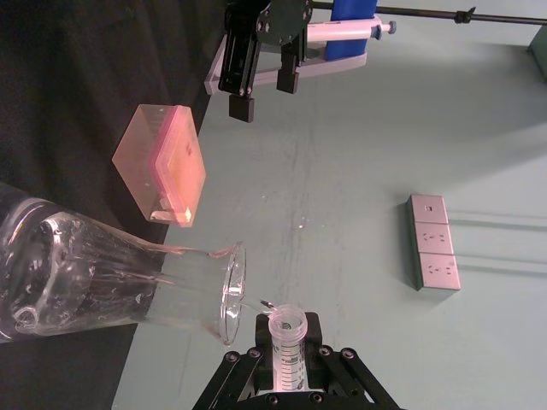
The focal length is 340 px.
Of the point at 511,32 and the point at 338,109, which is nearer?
the point at 338,109

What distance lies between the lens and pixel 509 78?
1.151 meters

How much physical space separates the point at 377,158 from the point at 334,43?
1.636 feet

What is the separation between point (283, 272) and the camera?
0.803 meters

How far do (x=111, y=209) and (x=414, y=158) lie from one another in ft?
2.880

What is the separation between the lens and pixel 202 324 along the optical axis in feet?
0.434

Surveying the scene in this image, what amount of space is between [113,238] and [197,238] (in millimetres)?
709

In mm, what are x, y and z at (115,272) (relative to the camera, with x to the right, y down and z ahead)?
(-66, 28, 141)

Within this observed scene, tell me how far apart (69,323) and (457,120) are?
117.7 centimetres

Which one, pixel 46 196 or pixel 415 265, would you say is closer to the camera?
pixel 46 196

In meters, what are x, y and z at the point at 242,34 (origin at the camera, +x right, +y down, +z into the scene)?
(-0.020, -0.112, 0.219)

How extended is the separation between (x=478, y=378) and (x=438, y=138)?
65.3cm

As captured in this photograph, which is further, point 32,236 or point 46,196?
point 46,196

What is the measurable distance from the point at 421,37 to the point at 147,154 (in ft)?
4.344

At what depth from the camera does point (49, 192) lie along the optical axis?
9.27 inches

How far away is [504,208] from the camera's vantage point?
890 mm

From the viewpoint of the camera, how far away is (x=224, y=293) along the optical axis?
0.419ft

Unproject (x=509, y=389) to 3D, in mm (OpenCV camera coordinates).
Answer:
(480, 371, 674)

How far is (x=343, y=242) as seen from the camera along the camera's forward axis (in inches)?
33.28

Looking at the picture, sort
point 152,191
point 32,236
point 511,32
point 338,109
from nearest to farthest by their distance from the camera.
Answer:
point 32,236 < point 152,191 < point 338,109 < point 511,32

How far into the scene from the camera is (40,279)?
0.137m

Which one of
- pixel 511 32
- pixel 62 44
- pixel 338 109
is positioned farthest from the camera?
pixel 511 32

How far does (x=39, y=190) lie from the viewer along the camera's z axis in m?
0.226
